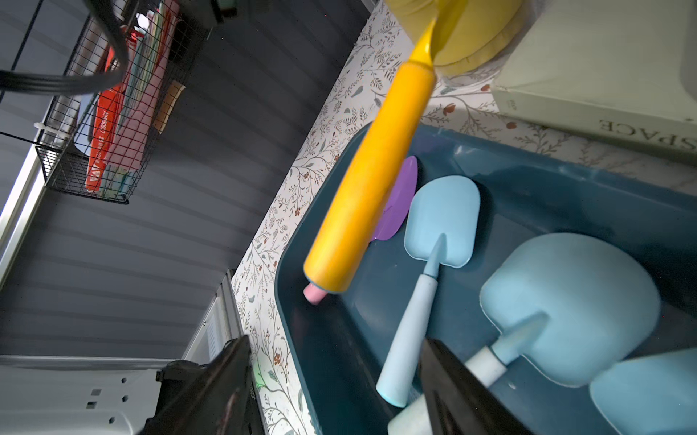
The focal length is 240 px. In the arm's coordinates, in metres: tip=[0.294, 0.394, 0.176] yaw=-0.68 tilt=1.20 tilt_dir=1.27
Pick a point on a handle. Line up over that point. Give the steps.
Handle: pixel (398, 372)
Going straight down, the gripper lands at: (480, 371)
Gap right in the picture ≈ -0.058 m
Gap up in the picture ≈ 0.000 m
Picture right, in the arm's axes = (cos(yaw), sin(yaw)) = (cos(-0.68), sin(-0.68)) = (0.778, -0.629)
Picture up, in the arm's axes = (-sin(yaw), cos(yaw)) = (0.629, 0.778)
Move = gap right × picture right + gap up × picture up = -0.058 × (0.778, -0.629) + 0.000 × (0.629, 0.778) = (-0.045, 0.036) m
Target = tip + move = (0.294, 0.394) + (-0.045, 0.036) = (0.249, 0.430) m
Length of the move = √((-0.045)² + 0.036²) = 0.058 m
Lined up already (within 0.02 m)? 0.058 ≥ 0.02, so no
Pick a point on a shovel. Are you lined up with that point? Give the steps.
Shovel: pixel (444, 210)
Going straight down, the gripper lands at: (480, 371)
Gap right in the picture ≈ 0.009 m, after correcting for the viewing angle (in raw pixels, the point is left of the landing spot)
Gap up in the picture ≈ 0.128 m
Picture right, in the arm's axes = (cos(yaw), sin(yaw)) = (cos(-0.68), sin(-0.68)) = (0.778, -0.629)
Picture up, in the arm's axes = (-sin(yaw), cos(yaw)) = (0.629, 0.778)
Move = gap right × picture right + gap up × picture up = 0.009 × (0.778, -0.629) + 0.128 × (0.629, 0.778) = (0.088, 0.094) m
Target = tip + move = (0.294, 0.394) + (0.088, 0.094) = (0.382, 0.488) m
Length of the move = √(0.088² + 0.094²) = 0.129 m
Lined up (within 0.02 m)? 0.129 ≥ 0.02, so no
